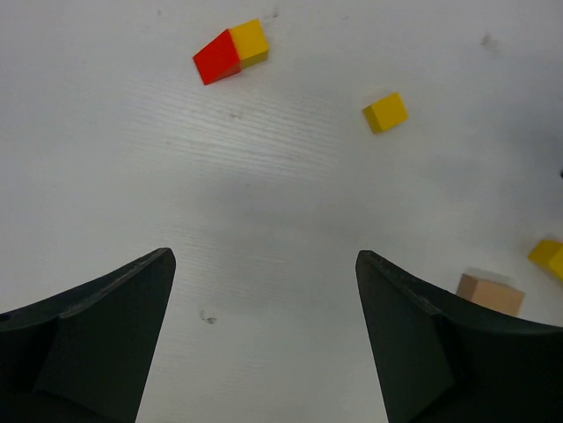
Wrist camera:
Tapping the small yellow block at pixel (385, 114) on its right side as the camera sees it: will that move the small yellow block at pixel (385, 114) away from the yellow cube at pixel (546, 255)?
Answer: yes
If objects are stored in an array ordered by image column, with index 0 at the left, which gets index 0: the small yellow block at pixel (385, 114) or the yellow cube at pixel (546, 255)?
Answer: the small yellow block
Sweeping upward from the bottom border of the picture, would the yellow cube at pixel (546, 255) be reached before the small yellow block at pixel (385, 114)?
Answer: yes
